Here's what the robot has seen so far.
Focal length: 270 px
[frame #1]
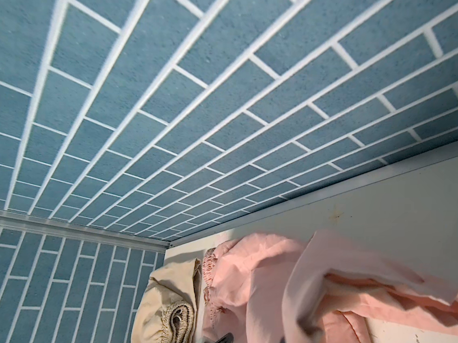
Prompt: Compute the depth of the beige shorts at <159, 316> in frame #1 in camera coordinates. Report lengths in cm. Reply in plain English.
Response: The beige shorts at <159, 316> in frame #1 appears at a camera distance of 69.9 cm.

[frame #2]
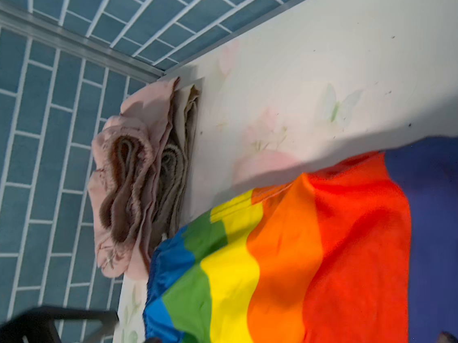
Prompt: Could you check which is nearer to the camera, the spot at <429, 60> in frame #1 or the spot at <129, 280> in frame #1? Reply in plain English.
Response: Comparing the spot at <429, 60> in frame #1 with the spot at <129, 280> in frame #1, the nearer to the camera is the spot at <429, 60> in frame #1.

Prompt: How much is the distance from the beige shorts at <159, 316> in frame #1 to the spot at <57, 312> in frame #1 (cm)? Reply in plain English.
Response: distance from the beige shorts at <159, 316> in frame #1 to the spot at <57, 312> in frame #1 is roughly 27.2 cm

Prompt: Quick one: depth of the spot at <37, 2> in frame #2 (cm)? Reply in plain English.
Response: The image puts the spot at <37, 2> in frame #2 at a depth of 54.4 cm.

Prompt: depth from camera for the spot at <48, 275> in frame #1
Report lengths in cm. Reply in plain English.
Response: From where the picture was taken, the spot at <48, 275> in frame #1 is about 80.5 cm away.

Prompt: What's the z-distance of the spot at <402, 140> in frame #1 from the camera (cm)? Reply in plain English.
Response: The camera sees the spot at <402, 140> in frame #1 at a depth of 31.8 cm.

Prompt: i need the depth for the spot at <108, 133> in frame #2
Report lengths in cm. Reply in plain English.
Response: From where the picture was taken, the spot at <108, 133> in frame #2 is about 44.0 cm away.

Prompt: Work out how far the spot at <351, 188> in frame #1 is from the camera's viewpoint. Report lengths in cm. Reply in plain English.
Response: Seen from the camera, the spot at <351, 188> in frame #1 lies at a depth of 40.3 cm.

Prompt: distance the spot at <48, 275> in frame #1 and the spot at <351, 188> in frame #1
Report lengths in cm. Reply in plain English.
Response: The vector from the spot at <48, 275> in frame #1 to the spot at <351, 188> in frame #1 has a length of 78.3 cm.

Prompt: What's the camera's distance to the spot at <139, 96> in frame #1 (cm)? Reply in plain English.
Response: The range from the camera to the spot at <139, 96> in frame #1 is 33.3 cm.

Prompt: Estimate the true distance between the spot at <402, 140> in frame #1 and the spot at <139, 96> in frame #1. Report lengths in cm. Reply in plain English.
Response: The estimated distance from the spot at <139, 96> in frame #1 to the spot at <402, 140> in frame #1 is 31.7 cm.

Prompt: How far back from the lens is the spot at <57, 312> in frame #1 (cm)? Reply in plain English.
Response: The camera sees the spot at <57, 312> in frame #1 at a depth of 79.0 cm.

